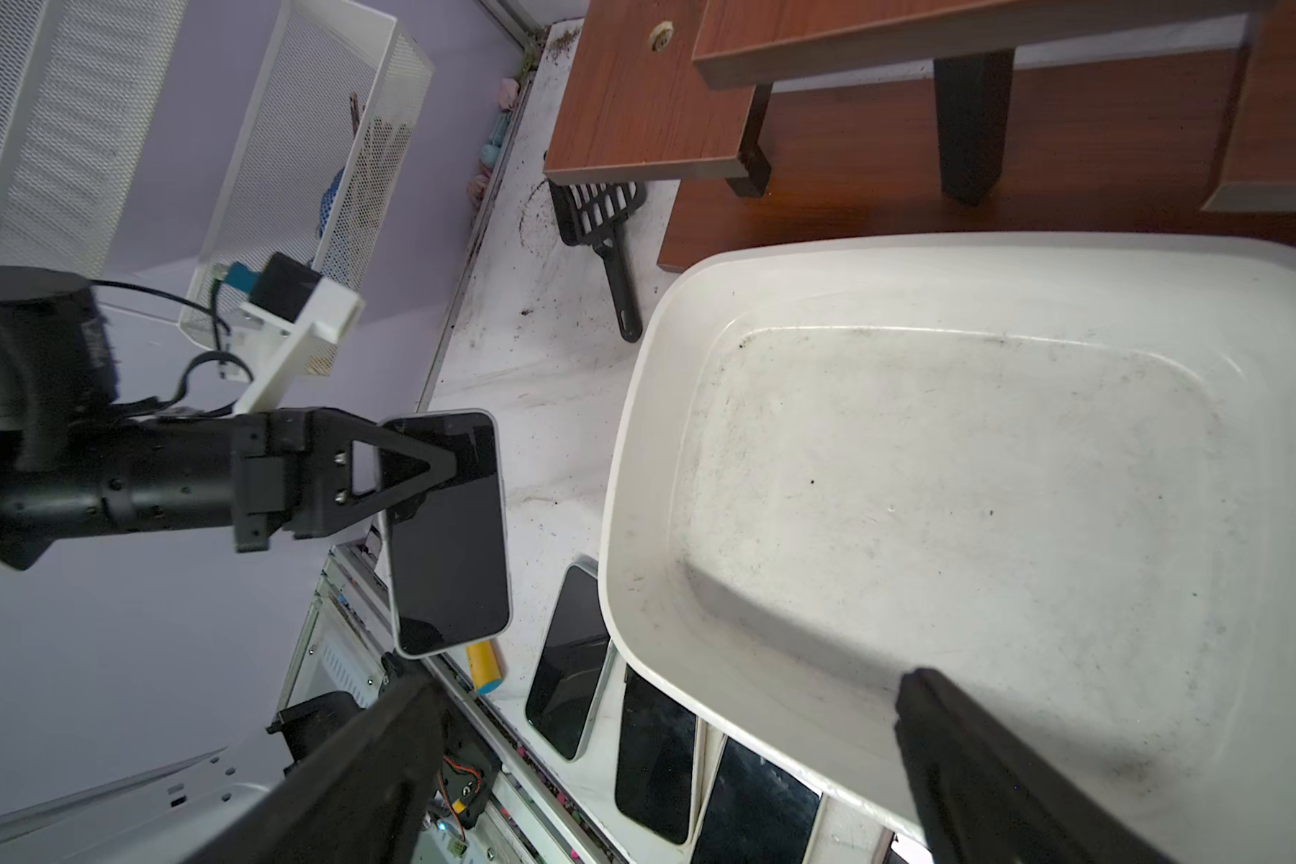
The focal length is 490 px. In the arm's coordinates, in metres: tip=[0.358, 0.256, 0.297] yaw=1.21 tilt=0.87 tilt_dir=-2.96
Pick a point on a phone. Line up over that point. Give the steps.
Phone: at (579, 652)
Spot straight below the gripper: (883, 601)
Gap right in the image ≈ -0.266 m
Gap up in the image ≈ -0.054 m
Image right, in the arm's axes = (cos(yaw), sin(yaw)) = (cos(1.21), sin(1.21)) = (0.353, 0.936)
Image up, in the arm's axes = (-sin(yaw), cos(yaw)) = (-0.936, 0.353)
Move = gap right × image right + gap up × image up = -0.266 × (0.353, 0.936) + (-0.054) × (-0.936, 0.353) = (-0.043, -0.268) m
Target = tip + move = (0.358, 0.256) + (-0.043, -0.268) = (0.315, -0.012) m
Distance to move = √((-0.043)² + (-0.268)²) = 0.271 m
Lined up before the move (within 0.02 m)? 0.271 ≥ 0.02, so no
